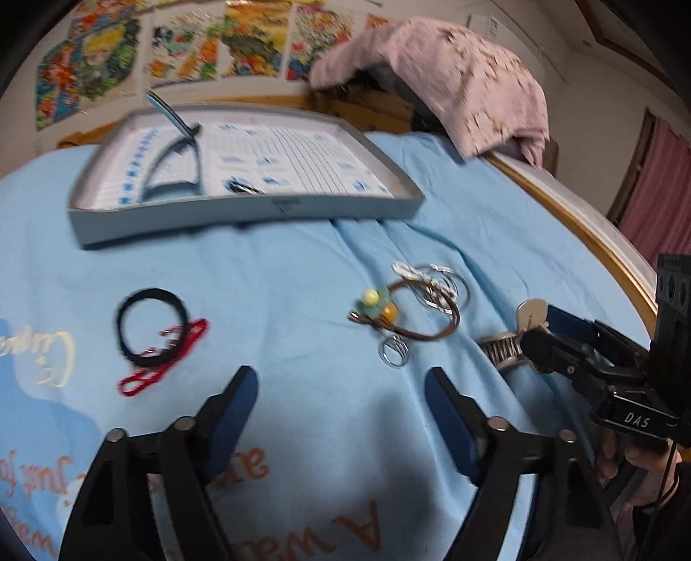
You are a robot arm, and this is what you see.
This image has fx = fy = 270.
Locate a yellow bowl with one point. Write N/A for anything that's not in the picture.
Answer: N/A
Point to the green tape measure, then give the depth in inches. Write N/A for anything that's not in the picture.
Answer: N/A
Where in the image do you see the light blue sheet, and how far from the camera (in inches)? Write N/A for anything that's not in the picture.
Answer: (302, 276), 7 inches
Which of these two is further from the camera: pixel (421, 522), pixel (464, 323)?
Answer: pixel (464, 323)
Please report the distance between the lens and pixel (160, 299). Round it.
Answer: 6 inches
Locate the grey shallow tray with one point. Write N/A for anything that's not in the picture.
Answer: (242, 215)
